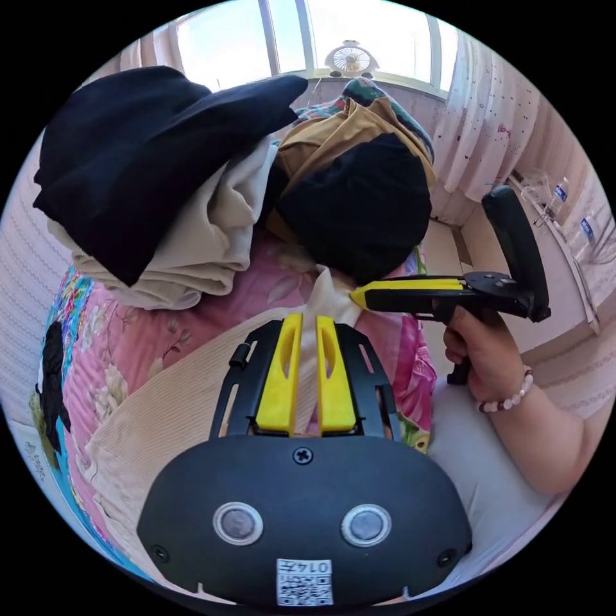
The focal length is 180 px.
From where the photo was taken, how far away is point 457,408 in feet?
0.591

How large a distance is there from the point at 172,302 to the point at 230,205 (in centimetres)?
14.5

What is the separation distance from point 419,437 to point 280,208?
40.5cm

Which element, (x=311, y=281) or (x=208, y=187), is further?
(x=311, y=281)

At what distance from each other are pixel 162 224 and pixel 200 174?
0.159ft

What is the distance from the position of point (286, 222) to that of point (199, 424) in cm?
34.2

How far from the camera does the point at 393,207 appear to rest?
0.256 meters

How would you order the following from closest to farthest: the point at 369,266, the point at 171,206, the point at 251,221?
the point at 171,206, the point at 251,221, the point at 369,266

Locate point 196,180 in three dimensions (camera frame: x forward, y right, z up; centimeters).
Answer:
(9.9, -8.9, 10.3)

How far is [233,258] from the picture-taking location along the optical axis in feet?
0.688

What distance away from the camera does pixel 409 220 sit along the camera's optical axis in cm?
28.0

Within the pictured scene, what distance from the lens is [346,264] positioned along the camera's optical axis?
273mm

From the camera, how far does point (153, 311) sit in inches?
11.30

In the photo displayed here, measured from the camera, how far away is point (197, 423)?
0.199 metres

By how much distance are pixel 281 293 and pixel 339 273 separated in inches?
3.88

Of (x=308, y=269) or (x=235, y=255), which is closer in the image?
(x=235, y=255)

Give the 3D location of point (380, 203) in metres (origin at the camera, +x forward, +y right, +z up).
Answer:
(0.246, 0.112, 0.179)

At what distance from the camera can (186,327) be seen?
259mm

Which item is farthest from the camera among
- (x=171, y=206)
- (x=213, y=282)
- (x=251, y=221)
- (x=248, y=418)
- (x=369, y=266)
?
(x=369, y=266)

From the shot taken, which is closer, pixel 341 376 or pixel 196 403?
pixel 341 376

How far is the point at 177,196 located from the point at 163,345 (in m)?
0.265

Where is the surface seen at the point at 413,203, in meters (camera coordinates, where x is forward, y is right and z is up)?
(0.273, 0.195, 0.210)

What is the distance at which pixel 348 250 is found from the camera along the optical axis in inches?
10.11
